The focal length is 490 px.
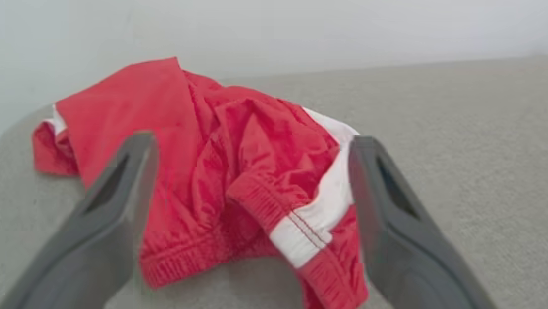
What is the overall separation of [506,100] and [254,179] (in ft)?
1.052

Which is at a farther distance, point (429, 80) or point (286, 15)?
point (286, 15)

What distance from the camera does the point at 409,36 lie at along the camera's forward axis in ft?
2.399

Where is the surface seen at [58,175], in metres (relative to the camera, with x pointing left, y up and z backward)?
(0.156, -0.015, -0.343)

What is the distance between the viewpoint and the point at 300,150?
0.265 metres

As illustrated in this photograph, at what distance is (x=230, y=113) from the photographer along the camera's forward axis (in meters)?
0.291

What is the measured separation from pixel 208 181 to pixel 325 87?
218 mm

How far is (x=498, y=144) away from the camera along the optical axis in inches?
15.34

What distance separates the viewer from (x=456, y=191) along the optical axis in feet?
1.102

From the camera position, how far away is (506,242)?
301 mm

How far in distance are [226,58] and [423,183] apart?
0.371 meters

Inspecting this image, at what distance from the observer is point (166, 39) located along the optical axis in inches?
23.11

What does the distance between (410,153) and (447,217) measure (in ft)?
0.224

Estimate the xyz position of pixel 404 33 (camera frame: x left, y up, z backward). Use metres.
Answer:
(-0.193, 0.182, -0.719)

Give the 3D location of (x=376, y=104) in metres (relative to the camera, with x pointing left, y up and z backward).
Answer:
(-0.090, 0.045, -0.431)

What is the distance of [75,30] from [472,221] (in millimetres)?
460

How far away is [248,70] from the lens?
655 millimetres

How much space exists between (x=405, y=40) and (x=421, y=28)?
30mm

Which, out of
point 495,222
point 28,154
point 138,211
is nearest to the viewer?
point 138,211

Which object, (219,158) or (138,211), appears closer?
(138,211)

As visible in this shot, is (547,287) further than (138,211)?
Yes

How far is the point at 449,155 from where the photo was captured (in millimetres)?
369

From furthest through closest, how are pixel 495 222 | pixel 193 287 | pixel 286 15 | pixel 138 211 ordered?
pixel 286 15
pixel 495 222
pixel 193 287
pixel 138 211
